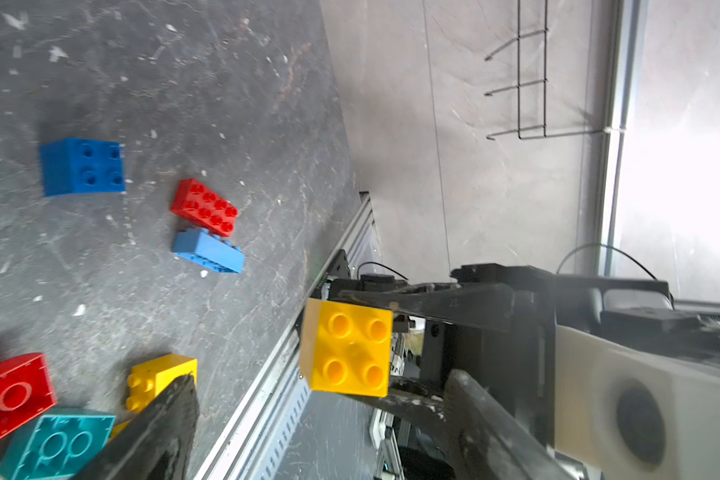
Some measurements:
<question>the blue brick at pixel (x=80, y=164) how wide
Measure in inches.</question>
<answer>About 1.2 in.</answer>
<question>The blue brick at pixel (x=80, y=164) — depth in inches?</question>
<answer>About 7.9 in.</answer>
